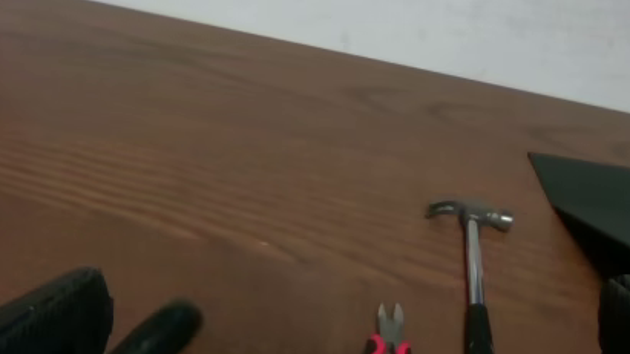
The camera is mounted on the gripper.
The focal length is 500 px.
### What is the separation between the fingertips and the hammer? Tell me briefly.
approx 308 mm

